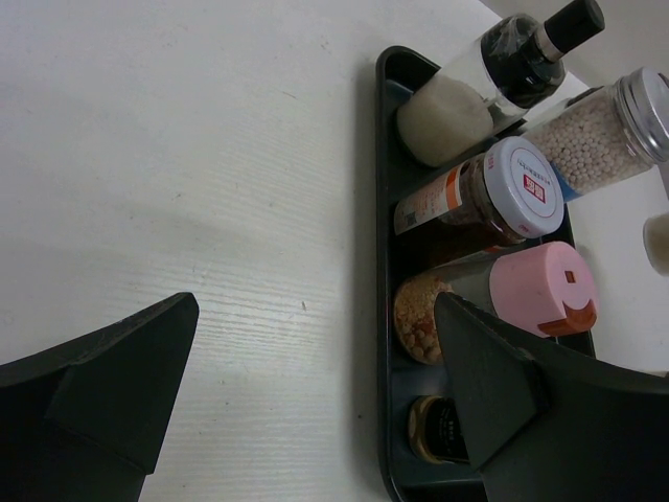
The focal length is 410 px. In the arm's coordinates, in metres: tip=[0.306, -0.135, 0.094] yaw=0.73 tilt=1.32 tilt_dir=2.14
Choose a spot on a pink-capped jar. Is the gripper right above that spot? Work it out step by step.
Pink-capped jar: pixel (539, 288)
Going straight down, the gripper lands at: (232, 339)
Error right in the image: about 0.112 m
Error up in the image: about 0.018 m
Image right, in the arm's axes = (cos(yaw), sin(yaw)) = (cos(0.73), sin(0.73)) = (0.745, 0.667)
Image up, in the arm's axes = (-sin(yaw), cos(yaw)) = (-0.667, 0.745)
Move = error right * image right + error up * image up = 0.112 * (0.745, 0.667) + 0.018 * (-0.667, 0.745) = (0.071, 0.088) m
New position = tip + move = (0.306, -0.135) + (0.071, 0.088) = (0.377, -0.047) m
Length of the move = sqrt(0.071^2 + 0.088^2) = 0.113 m
Lined up (within 0.02 m)? 0.113 >= 0.02, so no
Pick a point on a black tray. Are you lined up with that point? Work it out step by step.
Black tray: pixel (402, 70)
Going straight down, the gripper lands at: (232, 339)
Error right in the image: about 0.119 m
Error up in the image: about 0.235 m
Image right, in the arm's axes = (cos(yaw), sin(yaw)) = (cos(0.73), sin(0.73)) = (0.745, 0.667)
Image up, in the arm's axes = (-sin(yaw), cos(yaw)) = (-0.667, 0.745)
Move = error right * image right + error up * image up = 0.119 * (0.745, 0.667) + 0.235 * (-0.667, 0.745) = (-0.068, 0.254) m
New position = tip + move = (0.306, -0.135) + (-0.068, 0.254) = (0.238, 0.119) m
Length of the move = sqrt((-0.068)^2 + 0.254^2) = 0.263 m
Lined up (within 0.02 m)? 0.263 >= 0.02, so no
